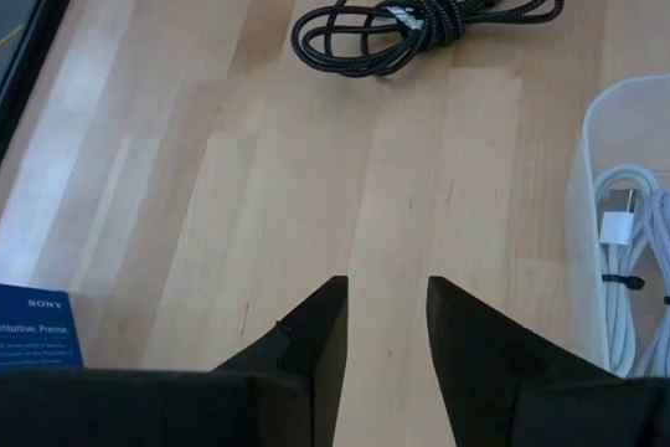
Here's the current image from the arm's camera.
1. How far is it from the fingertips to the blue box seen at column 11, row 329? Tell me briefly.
The gap is 29.6 cm.
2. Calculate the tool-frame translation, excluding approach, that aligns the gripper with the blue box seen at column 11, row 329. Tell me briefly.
Go 24.2 cm to the left and 10.3 cm down.
